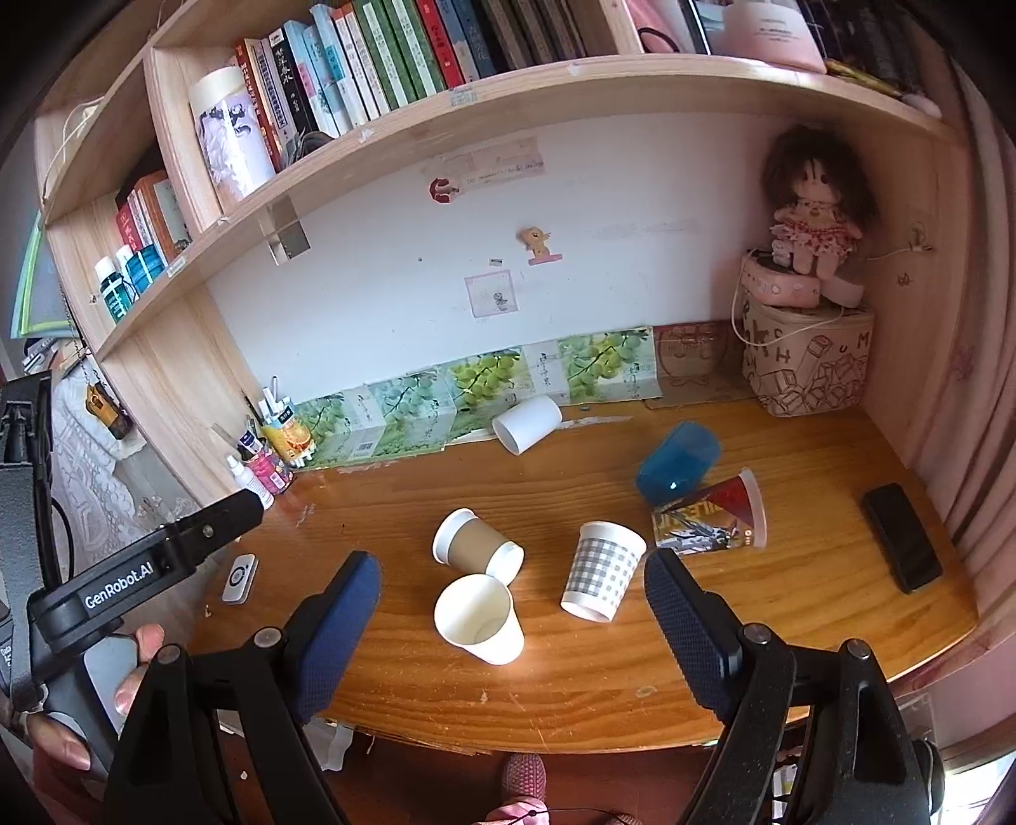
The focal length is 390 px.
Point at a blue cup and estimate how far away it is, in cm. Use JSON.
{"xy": [689, 450], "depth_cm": 42.7}
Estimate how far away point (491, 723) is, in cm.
30.5
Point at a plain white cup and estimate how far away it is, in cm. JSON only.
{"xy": [531, 419], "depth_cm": 56.5}
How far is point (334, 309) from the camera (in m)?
0.60
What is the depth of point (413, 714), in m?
0.33
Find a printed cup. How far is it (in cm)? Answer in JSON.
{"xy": [608, 554], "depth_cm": 35.0}
